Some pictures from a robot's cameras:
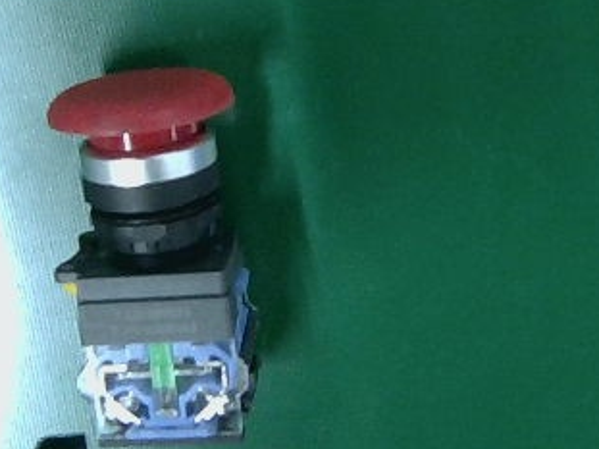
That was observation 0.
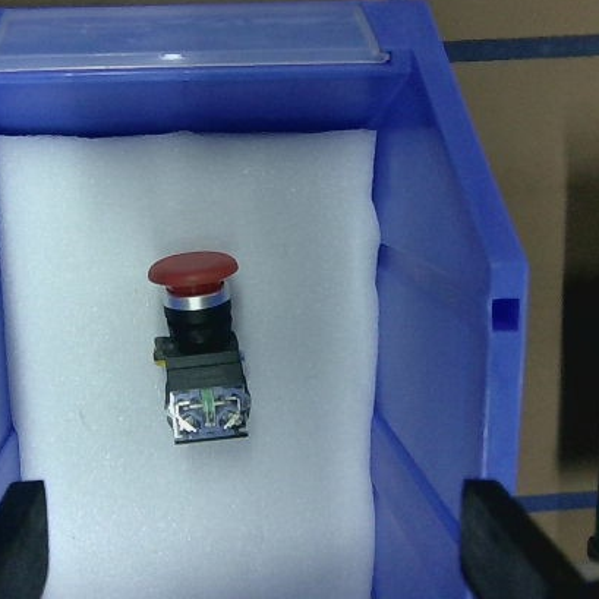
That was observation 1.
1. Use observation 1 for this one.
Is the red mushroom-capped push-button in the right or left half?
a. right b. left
b
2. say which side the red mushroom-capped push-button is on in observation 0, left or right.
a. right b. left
b
